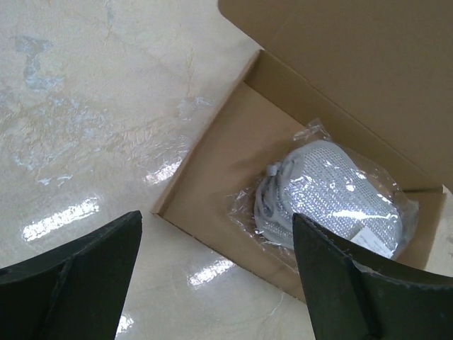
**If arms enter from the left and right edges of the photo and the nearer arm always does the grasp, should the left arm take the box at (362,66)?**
No.

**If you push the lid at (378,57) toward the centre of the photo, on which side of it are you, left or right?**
Right.

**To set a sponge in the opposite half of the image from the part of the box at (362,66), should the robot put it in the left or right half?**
Left.

